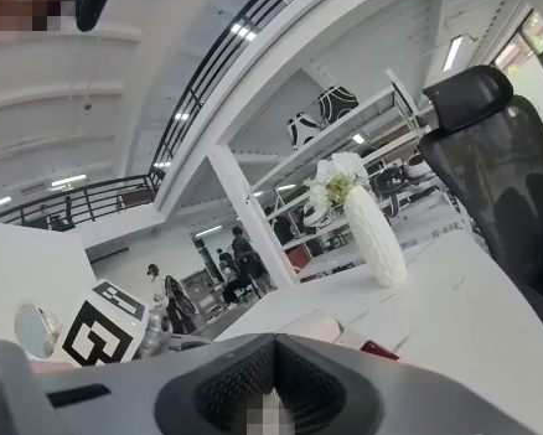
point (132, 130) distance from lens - 4.201 meters
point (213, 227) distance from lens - 5.827 meters
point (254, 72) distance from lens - 1.770 meters
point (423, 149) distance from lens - 0.457 meters
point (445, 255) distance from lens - 0.278 meters
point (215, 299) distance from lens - 4.992 meters
